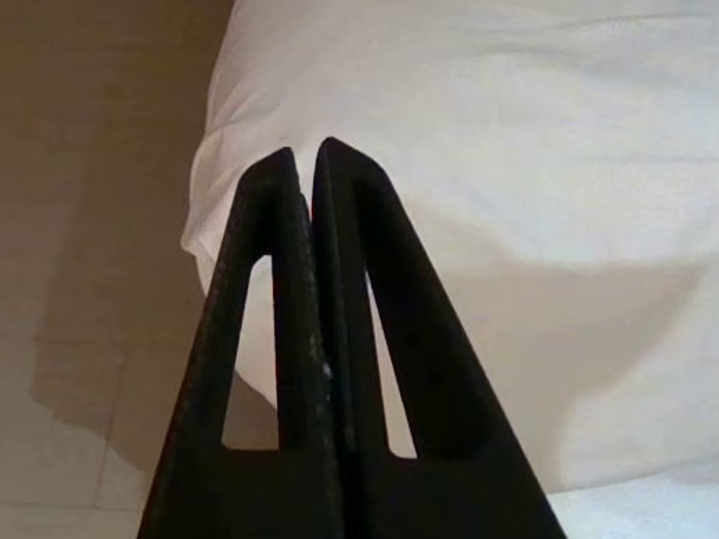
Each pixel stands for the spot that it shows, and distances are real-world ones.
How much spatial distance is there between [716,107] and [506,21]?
0.104 m

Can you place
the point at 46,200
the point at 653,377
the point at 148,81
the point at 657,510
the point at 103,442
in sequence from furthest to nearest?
the point at 148,81 > the point at 46,200 > the point at 103,442 > the point at 657,510 > the point at 653,377

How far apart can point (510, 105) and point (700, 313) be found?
13.4 centimetres

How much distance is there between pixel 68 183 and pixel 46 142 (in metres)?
0.089

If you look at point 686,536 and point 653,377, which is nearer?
point 653,377

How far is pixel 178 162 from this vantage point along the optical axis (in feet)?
3.840

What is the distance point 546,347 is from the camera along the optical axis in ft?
1.521

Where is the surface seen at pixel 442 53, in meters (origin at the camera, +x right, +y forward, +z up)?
(0.039, 0.437, 0.104)

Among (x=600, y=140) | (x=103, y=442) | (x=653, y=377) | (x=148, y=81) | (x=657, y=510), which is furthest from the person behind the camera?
(x=148, y=81)

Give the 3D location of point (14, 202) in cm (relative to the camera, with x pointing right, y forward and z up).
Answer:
(-44.3, 110.0, 8.4)

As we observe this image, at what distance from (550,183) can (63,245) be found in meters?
0.782

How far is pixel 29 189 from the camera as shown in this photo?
111.8cm

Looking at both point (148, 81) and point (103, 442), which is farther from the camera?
point (148, 81)

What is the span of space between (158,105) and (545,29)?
0.875 metres

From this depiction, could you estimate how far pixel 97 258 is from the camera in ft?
3.466

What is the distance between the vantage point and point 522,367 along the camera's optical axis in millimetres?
474

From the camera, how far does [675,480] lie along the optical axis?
1.737ft

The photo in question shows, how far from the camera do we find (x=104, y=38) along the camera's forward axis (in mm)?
1320

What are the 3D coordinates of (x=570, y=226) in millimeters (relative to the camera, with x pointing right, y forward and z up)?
(94, 428, 20)

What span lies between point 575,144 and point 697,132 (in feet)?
0.178

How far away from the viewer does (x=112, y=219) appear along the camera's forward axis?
1095mm

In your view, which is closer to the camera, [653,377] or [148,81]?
[653,377]

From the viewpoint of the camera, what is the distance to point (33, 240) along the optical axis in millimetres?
1067
